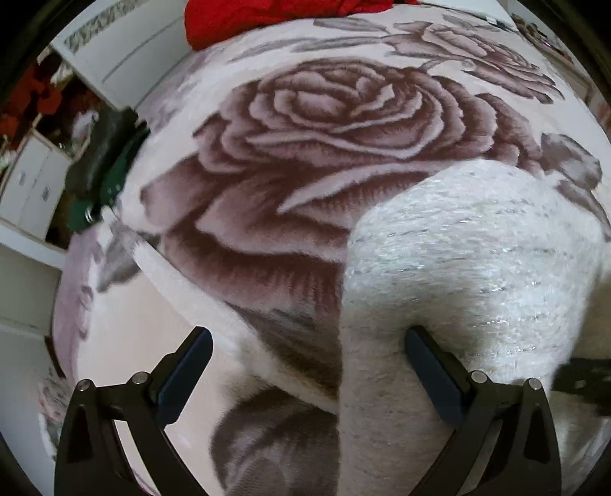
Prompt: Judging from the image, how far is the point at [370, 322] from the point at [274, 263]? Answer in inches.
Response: 3.7 inches

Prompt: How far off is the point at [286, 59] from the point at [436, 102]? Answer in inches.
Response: 11.4 inches

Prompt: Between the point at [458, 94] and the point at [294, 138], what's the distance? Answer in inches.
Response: 9.6 inches

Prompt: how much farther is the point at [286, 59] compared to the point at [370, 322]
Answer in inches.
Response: 7.5 inches

